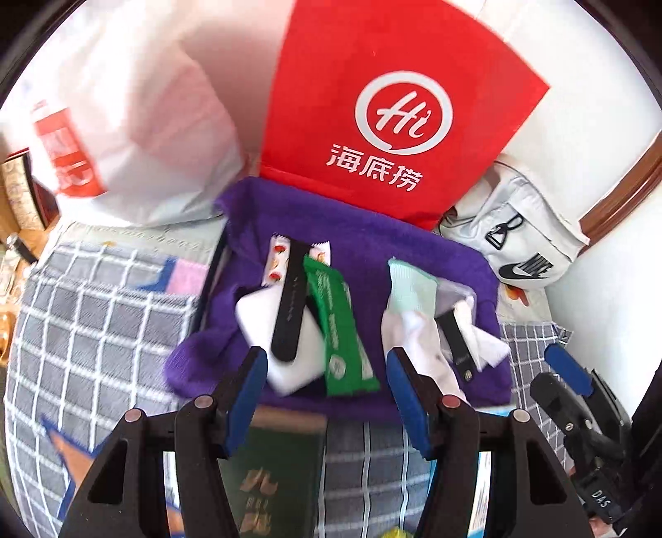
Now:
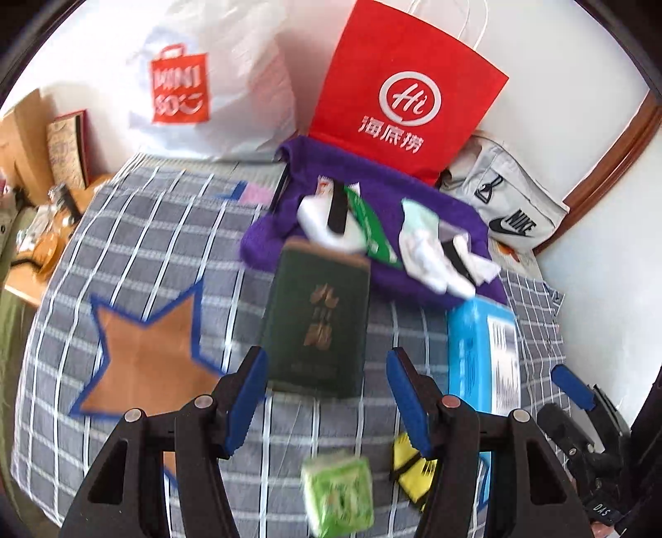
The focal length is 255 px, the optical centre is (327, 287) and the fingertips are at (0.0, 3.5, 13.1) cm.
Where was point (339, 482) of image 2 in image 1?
out of view
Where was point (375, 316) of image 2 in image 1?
[341, 442]
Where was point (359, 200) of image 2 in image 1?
[325, 280]
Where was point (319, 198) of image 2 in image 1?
[263, 294]
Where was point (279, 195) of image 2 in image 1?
[212, 283]
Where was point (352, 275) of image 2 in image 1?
[296, 448]
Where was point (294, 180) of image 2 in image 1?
[235, 252]
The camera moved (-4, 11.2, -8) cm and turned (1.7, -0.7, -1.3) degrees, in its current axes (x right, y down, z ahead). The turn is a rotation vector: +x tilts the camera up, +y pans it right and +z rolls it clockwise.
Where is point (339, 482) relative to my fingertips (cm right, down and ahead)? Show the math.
Match in image 1: out of view, so can't triangulate
Depth by eye ≈ 16.0 cm
Right of the camera ≈ 1.0 cm
Down from the camera ≈ 15.6 cm
Offset = (right, down, depth) - fingertips = (1.0, 15.6, 16.0) - (0.0, 3.5, 13.1) = (1.0, 12.1, 2.9) cm
Between the fingers? no
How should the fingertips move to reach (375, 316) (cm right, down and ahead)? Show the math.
Match in image 1: (341, 442)
Lens distortion: too large to triangulate
Depth by eye ≈ 27.1 cm
Right of the camera ≈ 5.3 cm
Down from the camera ≈ 3.1 cm
Offset = (right, down, depth) - fingertips = (5.3, 3.1, 27.1) - (0.0, 3.5, 13.1) = (5.3, -0.4, 14.0) cm
Between the fingers? no
